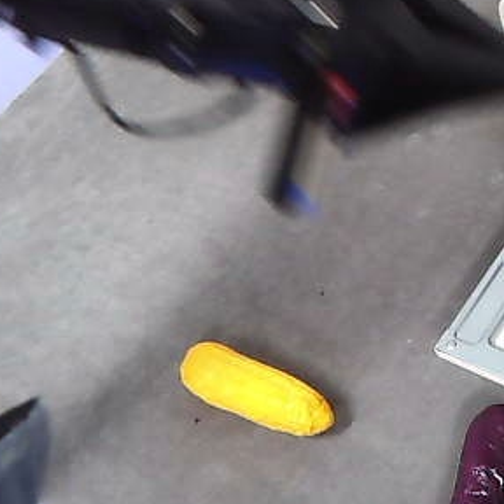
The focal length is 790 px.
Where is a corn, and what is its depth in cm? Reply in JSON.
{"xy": [223, 377], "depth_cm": 57.5}
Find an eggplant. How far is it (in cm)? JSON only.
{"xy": [497, 450], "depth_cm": 47.1}
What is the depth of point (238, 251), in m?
0.70
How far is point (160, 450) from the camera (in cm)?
60.6
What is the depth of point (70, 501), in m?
0.61
